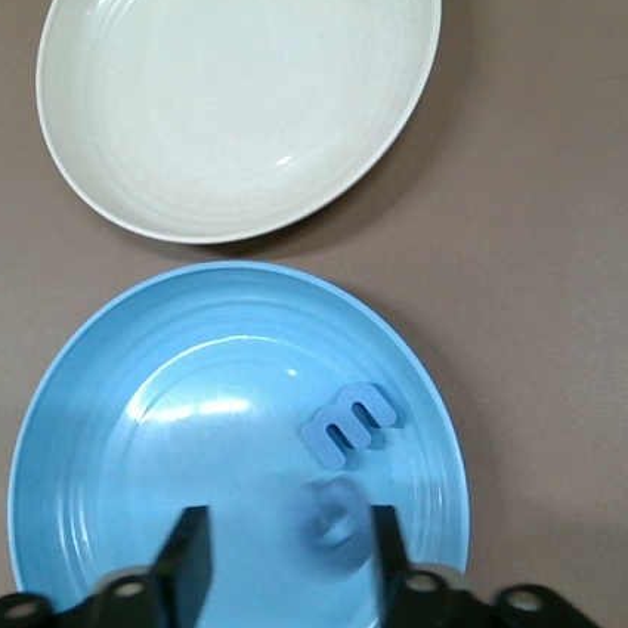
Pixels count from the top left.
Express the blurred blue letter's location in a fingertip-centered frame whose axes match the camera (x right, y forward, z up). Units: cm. [1.3, 6.7, -2.0]
